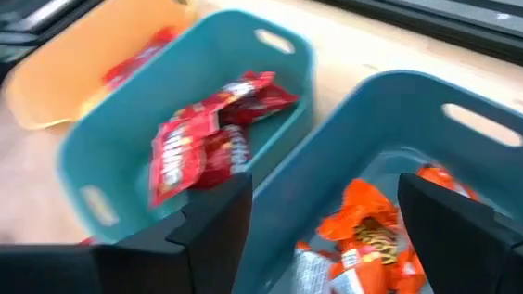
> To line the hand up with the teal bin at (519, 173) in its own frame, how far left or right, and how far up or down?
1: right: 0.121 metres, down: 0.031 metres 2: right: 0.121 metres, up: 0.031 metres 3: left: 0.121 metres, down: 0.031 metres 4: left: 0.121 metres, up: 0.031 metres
1
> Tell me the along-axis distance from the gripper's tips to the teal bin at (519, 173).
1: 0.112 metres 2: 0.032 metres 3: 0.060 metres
3
